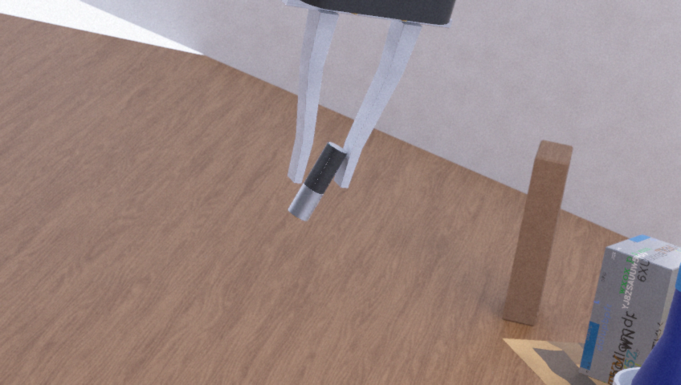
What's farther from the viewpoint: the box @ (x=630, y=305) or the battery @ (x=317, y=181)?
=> box
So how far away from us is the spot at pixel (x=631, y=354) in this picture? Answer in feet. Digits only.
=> 6.6
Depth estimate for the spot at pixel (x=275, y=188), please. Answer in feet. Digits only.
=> 17.5
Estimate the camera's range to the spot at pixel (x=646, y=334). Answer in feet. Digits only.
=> 6.6
